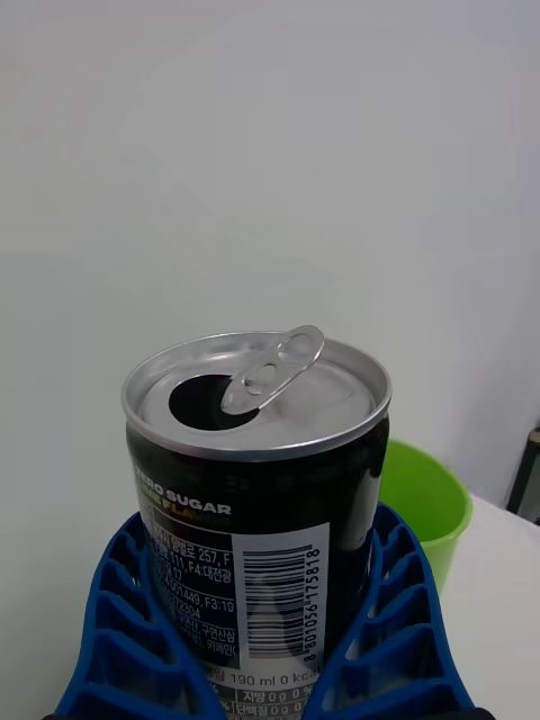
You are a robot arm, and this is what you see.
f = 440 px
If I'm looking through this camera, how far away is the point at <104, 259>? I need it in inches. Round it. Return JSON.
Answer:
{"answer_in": 10}
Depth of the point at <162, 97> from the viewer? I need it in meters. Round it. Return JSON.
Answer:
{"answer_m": 0.24}
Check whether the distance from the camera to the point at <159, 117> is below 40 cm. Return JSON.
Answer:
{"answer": true}
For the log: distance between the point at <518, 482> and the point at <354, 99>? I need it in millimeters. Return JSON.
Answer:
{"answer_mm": 1115}
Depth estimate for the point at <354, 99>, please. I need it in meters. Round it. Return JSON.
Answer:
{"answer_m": 0.34}
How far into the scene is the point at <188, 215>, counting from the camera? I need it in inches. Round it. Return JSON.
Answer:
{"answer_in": 11}
